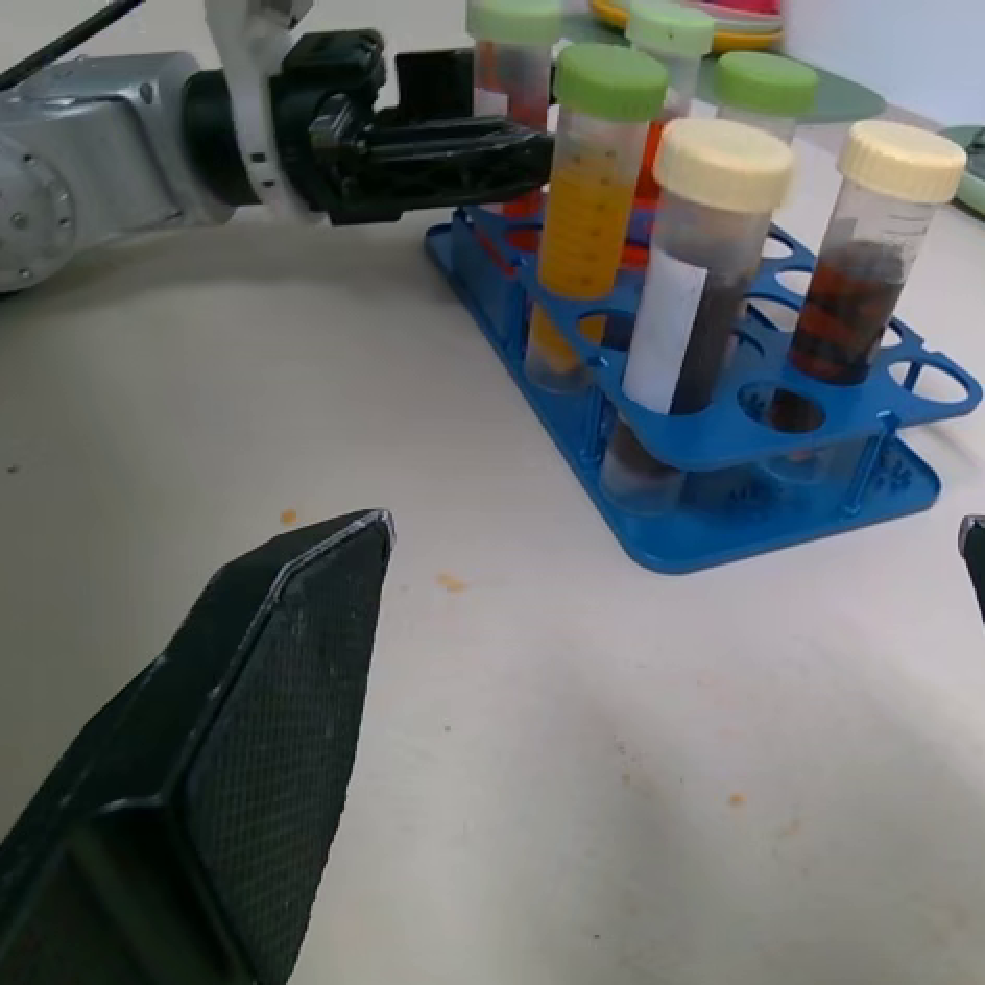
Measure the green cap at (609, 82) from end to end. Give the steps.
Physical size ≈ 3.4 cm
Edges: (556, 82), (666, 82)
Size in the image = 666 − 556 = 110 px
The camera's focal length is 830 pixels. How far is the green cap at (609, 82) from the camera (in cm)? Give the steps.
Depth = focal length × physical size ÷ size in the image = 830 × 3.4 ÷ 110 = 25.7 cm
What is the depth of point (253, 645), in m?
0.065
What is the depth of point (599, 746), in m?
0.201
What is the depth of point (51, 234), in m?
0.285
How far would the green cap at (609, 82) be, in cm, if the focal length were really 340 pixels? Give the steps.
Depth = focal length × physical size ÷ size in the image = 340 × 3.4 ÷ 110 = 10.5 cm
